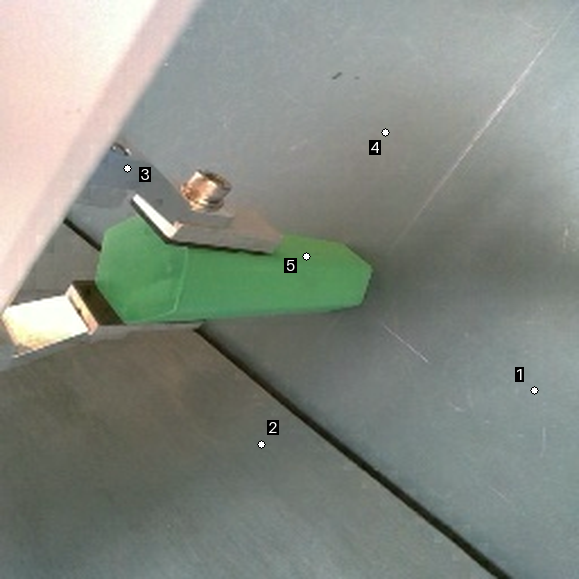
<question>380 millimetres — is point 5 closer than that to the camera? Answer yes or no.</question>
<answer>Yes.</answer>
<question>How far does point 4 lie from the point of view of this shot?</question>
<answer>Approx. 188 millimetres.</answer>
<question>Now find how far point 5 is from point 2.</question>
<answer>Approx. 113 millimetres.</answer>
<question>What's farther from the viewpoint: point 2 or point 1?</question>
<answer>Point 2.</answer>
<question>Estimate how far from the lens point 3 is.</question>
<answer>Approx. 98 millimetres.</answer>
